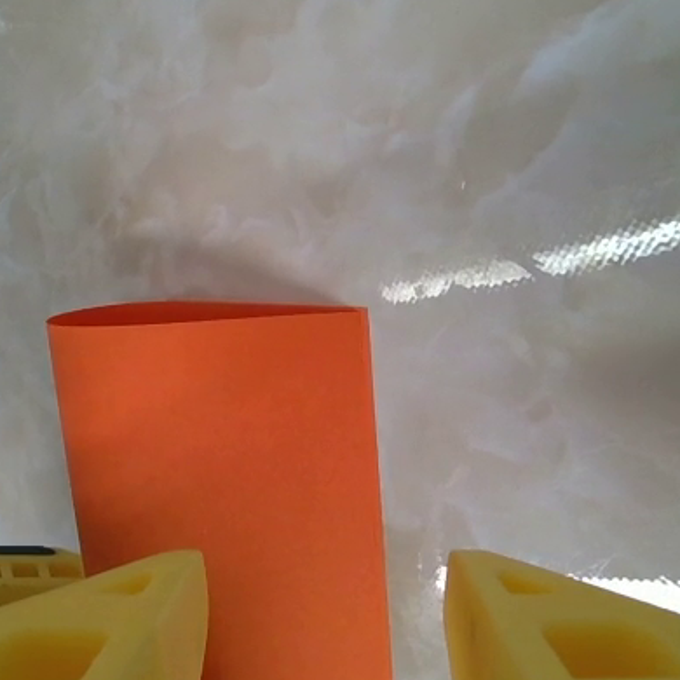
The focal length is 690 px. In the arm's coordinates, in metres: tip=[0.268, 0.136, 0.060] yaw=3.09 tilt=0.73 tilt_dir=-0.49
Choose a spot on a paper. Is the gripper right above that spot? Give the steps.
Paper: pixel (222, 455)
Spot straight below the gripper: (490, 472)
Error right in the picture ~ -0.051 m
Error up in the picture ~ -0.001 m
Picture right, in the arm's axes = (cos(yaw), sin(yaw)) = (cos(3.09), sin(3.09)) = (-0.999, 0.052)
Picture up, in the arm's axes = (-sin(yaw), cos(yaw)) = (-0.052, -0.999)
Move = error right * picture right + error up * picture up = -0.051 * (-0.999, 0.052) + (-0.001) * (-0.052, -0.999) = (0.051, -0.002) m
Goal = tip + move = (0.268, 0.136) + (0.051, -0.002) = (0.319, 0.134) m
Distance to move = sqrt(0.051**2 + (-0.002)**2) = 0.051 m
Lined up (within 0.02 m)? 0.051 >= 0.02, so no
